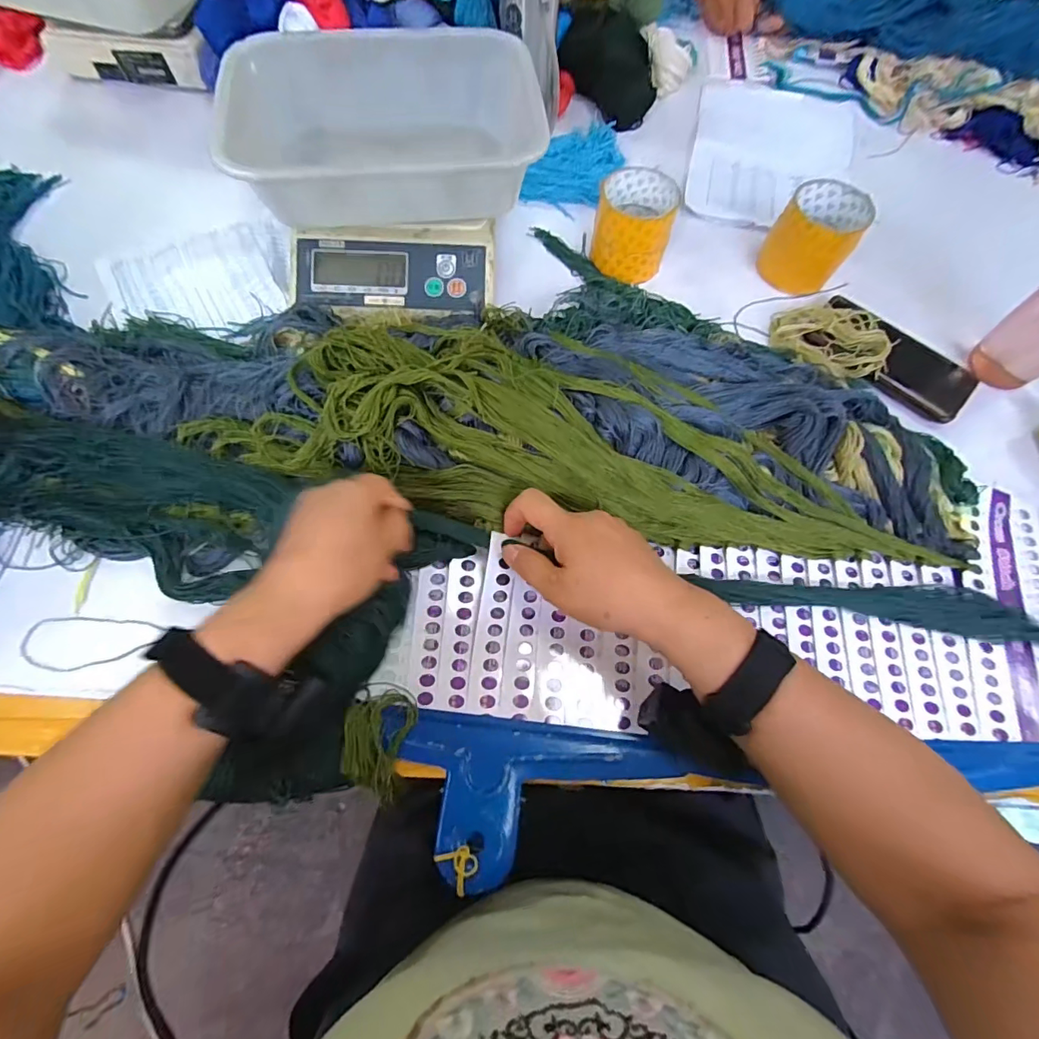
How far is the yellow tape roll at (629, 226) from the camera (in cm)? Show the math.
Opposite edges: (649, 167), (616, 280)
Real span ≈ 12.7 cm
Span in pixels = √((649 − 616)² + (280 − 167)²) = 118 px
Focal length ≈ 500 px
Distance from the camera = focal length × real span / span in pixels = 500 × 12.7 / 118 = 53.8 cm
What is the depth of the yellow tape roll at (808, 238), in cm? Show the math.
Opposite edges: (848, 183), (776, 290)
Real span ≈ 14.2 cm
Span in pixels = √((848 − 776)² + (290 − 183)²) = 129 px
Distance from the camera = focal length × real span / span in pixels = 500 × 14.2 / 129 = 55.0 cm
